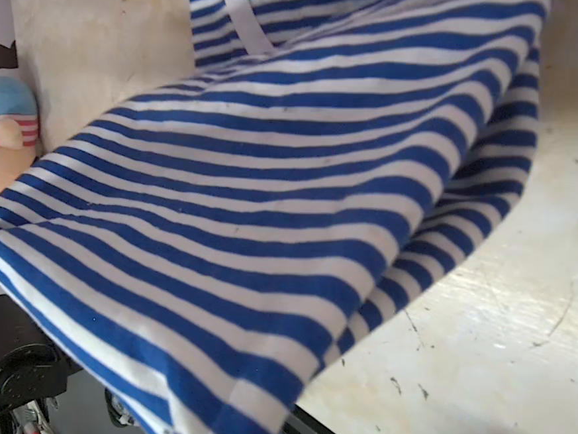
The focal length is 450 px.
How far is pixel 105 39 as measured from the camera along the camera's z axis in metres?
0.39

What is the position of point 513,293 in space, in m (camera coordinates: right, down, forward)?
(0.088, 0.029, 0.198)

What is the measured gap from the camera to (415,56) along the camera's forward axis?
0.15 m

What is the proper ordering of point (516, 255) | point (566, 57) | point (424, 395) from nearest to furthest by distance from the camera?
1. point (566, 57)
2. point (516, 255)
3. point (424, 395)

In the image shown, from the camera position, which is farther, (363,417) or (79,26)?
(79,26)

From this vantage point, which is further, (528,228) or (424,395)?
(424,395)

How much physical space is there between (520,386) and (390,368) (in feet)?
0.20

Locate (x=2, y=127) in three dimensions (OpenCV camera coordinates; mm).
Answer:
(-337, -98, 474)

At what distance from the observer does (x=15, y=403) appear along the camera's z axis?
1.133 feet

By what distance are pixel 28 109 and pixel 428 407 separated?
51.1 cm

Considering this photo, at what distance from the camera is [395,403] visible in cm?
24.6

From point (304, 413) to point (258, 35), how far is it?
21.9 centimetres

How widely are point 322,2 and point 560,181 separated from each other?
12.2 cm

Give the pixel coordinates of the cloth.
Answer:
(244, 211)

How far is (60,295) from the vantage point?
12.3 cm

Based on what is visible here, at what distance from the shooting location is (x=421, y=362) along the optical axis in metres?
0.23

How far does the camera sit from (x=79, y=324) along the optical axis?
114 millimetres

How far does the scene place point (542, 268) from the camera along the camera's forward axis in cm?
18.9
